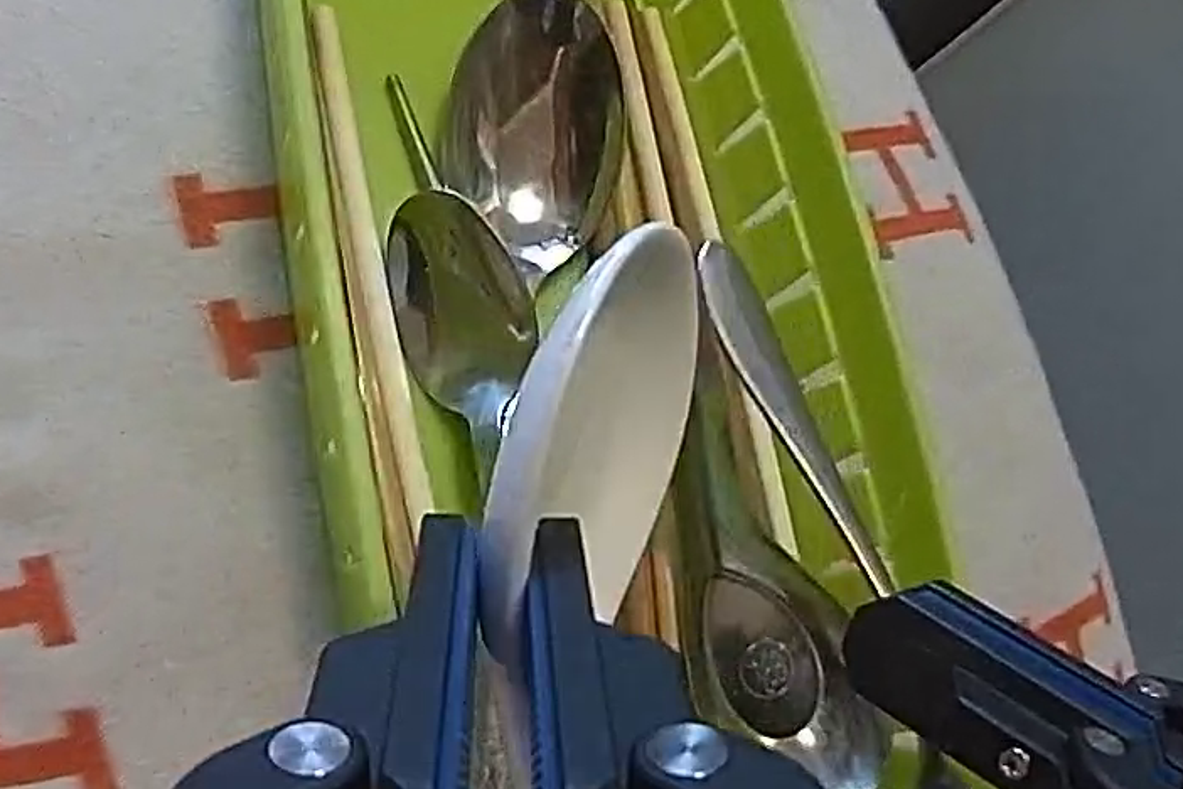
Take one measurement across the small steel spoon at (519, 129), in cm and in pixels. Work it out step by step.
Actual span ≈ 3.9 cm
Edges: (446, 111), (621, 155)
Apparent span = √((621 - 446)² + (155 - 111)²) = 180 px
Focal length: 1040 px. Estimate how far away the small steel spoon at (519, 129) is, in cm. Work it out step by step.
Depth = focal length · actual span / apparent span = 1040 · 3.9 / 180 = 22.5 cm
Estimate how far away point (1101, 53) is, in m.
0.566
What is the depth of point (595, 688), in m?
0.088
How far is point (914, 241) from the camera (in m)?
0.280
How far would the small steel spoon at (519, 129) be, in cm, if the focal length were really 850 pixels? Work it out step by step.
Depth = focal length · actual span / apparent span = 850 · 3.9 / 180 = 18.4 cm
